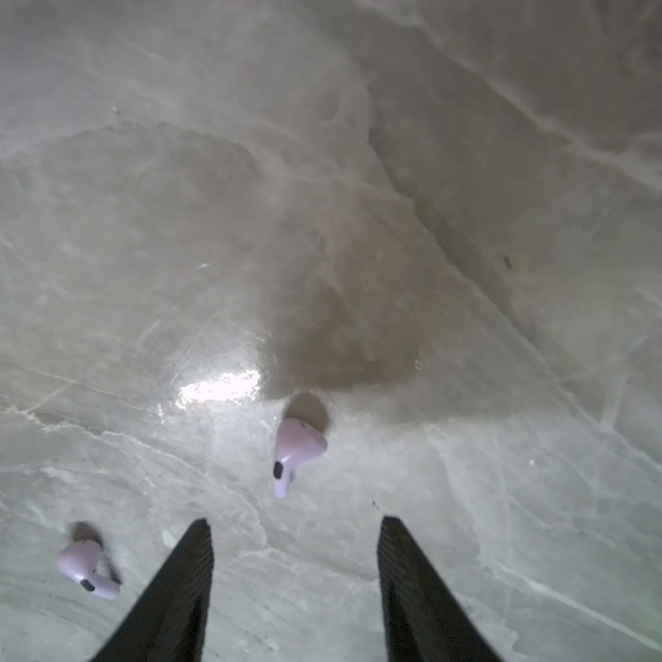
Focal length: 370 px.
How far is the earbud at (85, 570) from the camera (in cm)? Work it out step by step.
True size ≈ 2.3 cm
Edges: (72, 543), (99, 596)
Size in the image = sqrt((99 - 72)^2 + (596 - 543)^2) = 59 px
Distance = focal length * true size / size in the image = 370 * 2.3 / 59 = 14.4 cm
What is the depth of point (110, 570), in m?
0.17
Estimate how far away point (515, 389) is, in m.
0.11
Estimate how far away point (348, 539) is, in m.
0.14
